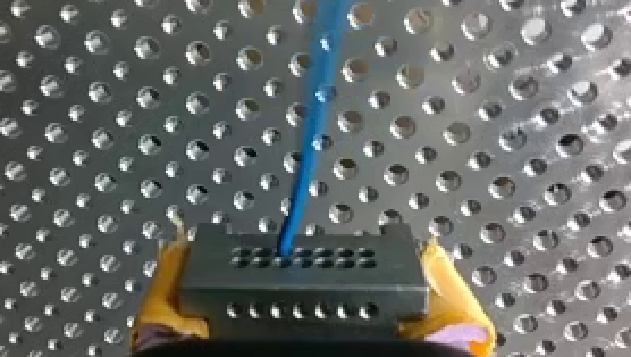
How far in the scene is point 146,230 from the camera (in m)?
0.29

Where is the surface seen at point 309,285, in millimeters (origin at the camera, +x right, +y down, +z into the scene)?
(-1, 17, 111)

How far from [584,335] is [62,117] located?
0.23m

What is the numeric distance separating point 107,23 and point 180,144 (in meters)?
0.05

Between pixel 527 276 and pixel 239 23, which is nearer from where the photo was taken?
pixel 239 23

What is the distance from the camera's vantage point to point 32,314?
0.32 m

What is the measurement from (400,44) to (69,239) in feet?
0.55

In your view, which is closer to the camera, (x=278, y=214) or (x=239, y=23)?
(x=239, y=23)

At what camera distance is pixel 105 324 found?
319 millimetres

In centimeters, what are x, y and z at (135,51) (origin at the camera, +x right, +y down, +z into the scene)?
(-6.9, -4.9, 26.0)

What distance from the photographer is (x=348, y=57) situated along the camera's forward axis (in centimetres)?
25.1

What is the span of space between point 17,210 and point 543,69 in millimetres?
226

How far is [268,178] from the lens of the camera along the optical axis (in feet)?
0.92

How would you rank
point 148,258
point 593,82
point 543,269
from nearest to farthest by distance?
point 593,82 < point 543,269 < point 148,258

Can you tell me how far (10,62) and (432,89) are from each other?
166 mm

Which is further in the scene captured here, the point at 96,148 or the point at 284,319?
the point at 96,148

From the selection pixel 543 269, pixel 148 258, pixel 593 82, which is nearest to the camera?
pixel 593 82

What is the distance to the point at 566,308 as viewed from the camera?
0.28 metres

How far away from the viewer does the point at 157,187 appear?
28.8cm

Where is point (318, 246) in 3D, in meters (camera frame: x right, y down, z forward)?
(0.001, 0.012, 0.121)

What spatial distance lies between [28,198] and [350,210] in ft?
0.46

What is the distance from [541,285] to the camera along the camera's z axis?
282 millimetres

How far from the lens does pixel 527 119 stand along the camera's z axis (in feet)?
0.83
